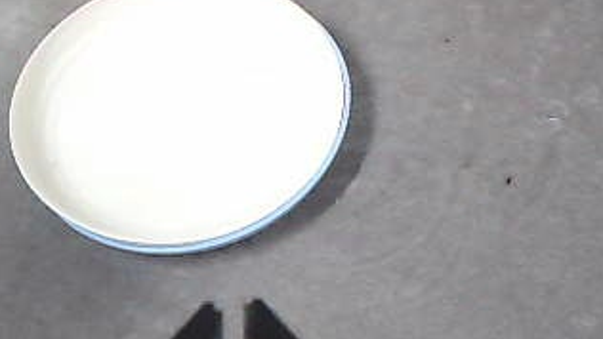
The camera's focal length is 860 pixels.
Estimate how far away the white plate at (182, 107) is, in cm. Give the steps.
Actual span ≈ 21.2 cm
Edges: (10, 113), (348, 113)
Span in the image = 348 − 10 = 338 px
Distance from the camera = focal length × actual span ÷ span in the image = 860 × 21.2 ÷ 338 = 53.9 cm
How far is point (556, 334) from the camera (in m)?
0.419
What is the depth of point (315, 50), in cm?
52.4
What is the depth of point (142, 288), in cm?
48.1
